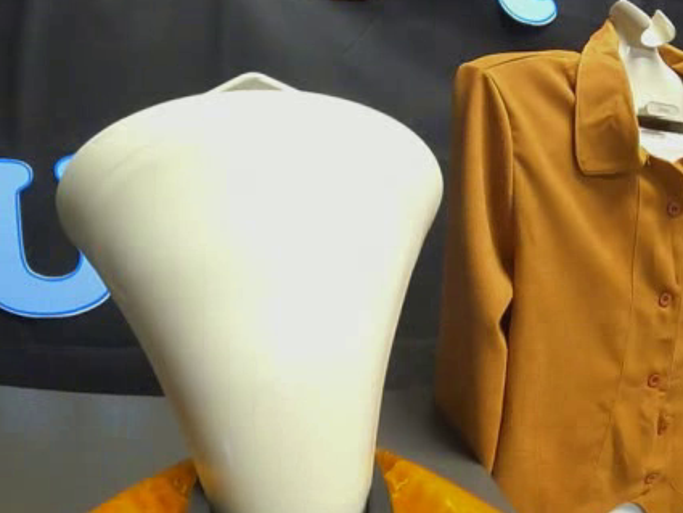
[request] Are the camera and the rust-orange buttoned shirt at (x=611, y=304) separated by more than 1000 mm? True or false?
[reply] false
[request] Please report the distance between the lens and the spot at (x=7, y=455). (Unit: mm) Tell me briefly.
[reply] Around 396 mm.
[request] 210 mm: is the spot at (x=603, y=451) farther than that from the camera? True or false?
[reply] true
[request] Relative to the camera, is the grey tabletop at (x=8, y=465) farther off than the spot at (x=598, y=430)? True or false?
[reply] false
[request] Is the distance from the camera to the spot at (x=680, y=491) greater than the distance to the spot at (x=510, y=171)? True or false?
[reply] true
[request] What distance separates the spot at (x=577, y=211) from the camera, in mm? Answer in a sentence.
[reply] It's roughly 437 mm from the lens.
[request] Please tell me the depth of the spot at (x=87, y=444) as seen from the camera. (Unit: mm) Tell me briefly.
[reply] Roughly 443 mm from the viewpoint.
